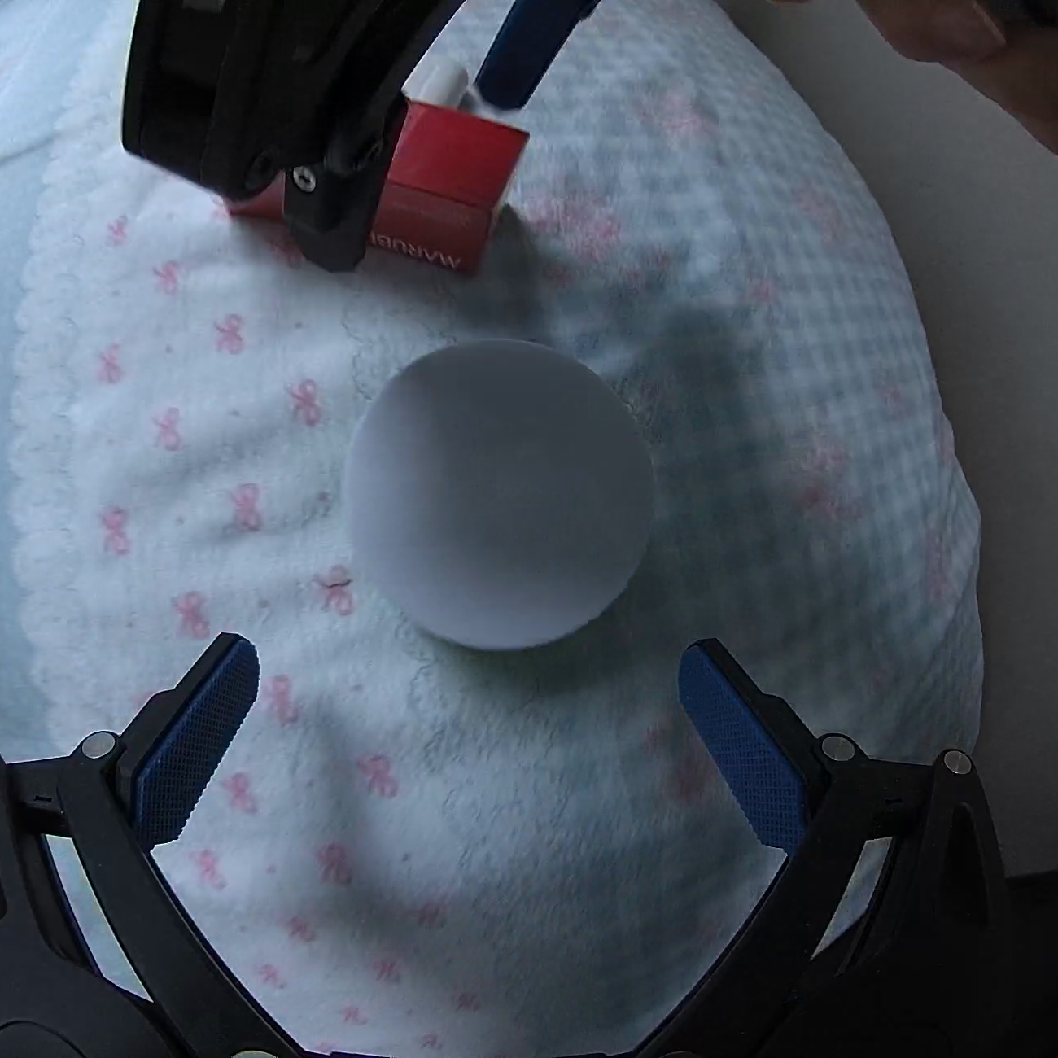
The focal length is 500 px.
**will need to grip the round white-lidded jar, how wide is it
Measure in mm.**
From the image, the width of the round white-lidded jar is estimated at 64 mm.

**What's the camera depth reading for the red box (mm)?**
The camera sees the red box at a depth of 121 mm.

